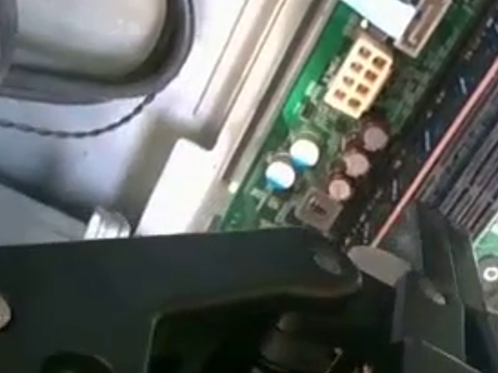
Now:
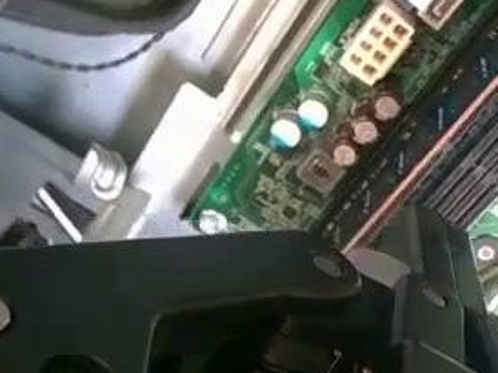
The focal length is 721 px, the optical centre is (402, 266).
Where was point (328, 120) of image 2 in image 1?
[320, 158]
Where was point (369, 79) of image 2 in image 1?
[355, 112]
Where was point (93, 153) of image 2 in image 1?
[96, 216]
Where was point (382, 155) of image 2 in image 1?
[376, 186]
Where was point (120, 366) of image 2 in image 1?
on the gripper
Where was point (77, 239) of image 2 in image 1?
hidden
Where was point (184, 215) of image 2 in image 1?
hidden
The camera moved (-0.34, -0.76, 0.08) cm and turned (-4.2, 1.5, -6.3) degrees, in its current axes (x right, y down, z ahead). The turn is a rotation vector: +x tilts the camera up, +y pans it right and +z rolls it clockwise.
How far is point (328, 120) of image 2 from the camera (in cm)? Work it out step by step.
In image 1: (320, 158)
Lens distortion: small
Without the rotation = (320, 158) rotated by (4.2, -1.5, 6.3) degrees = (315, 93)
Shift in y = 93 - 120 = -27 px
Pixels from centre = 93 - 266 = -173 px
Depth = (focal length × move down - pixels from centre × move ahead) / shift = (721 × (-0.76) - (-173) × 0.08) / (-27) = (-547.96 - (-13.84)) / (-27) = -534.12 / (-27) = 19.8 cm
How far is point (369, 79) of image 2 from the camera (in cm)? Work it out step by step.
In image 1: (355, 112)
Lens distortion: small
Without the rotation = (355, 112) rotated by (4.2, -1.5, 6.3) degrees = (355, 50)
Shift in y = 50 - 79 = -29 px
Pixels from centre = 50 - 266 = -216 px
Depth = (focal length × move down - pixels from centre × move ahead) / shift = (721 × (-0.76) - (-216) × 0.08) / (-29) = (-547.96 - (-17.28)) / (-29) = -530.68 / (-29) = 18.3 cm
